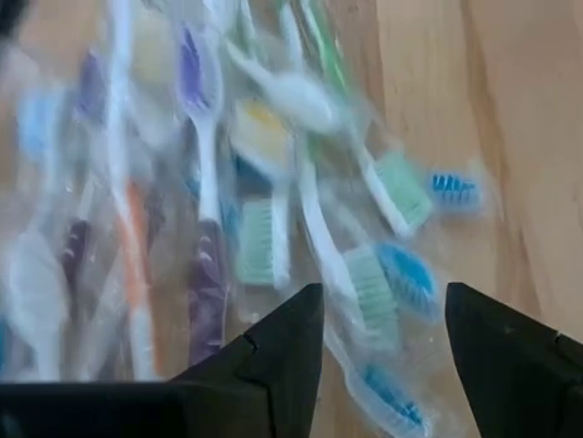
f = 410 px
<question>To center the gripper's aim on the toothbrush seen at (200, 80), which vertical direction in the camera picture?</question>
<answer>Up.</answer>
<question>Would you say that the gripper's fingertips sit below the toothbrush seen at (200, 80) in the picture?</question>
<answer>Yes.</answer>
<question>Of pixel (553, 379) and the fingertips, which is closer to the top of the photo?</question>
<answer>The fingertips.</answer>
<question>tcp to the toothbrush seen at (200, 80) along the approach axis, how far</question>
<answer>50 mm.</answer>
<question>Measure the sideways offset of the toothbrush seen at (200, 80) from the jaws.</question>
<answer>Left 59 mm.</answer>
